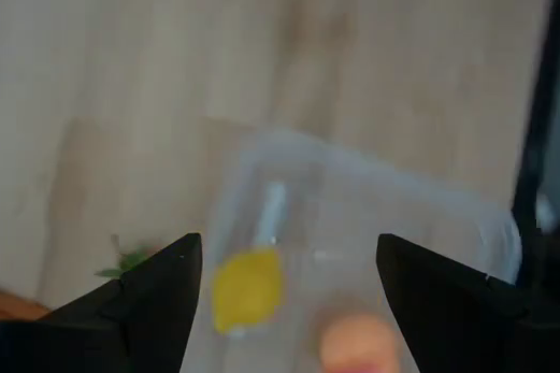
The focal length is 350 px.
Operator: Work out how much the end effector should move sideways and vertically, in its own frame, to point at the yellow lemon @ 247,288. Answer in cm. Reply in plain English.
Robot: The sideways and vertical offset from the gripper's axis to the yellow lemon @ 247,288 is 1.7 centimeters left and 7.0 centimeters down.
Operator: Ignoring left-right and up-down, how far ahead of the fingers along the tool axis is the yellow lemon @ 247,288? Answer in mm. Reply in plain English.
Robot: The approach depth from the fingertips to the yellow lemon @ 247,288 is about 81 millimeters.
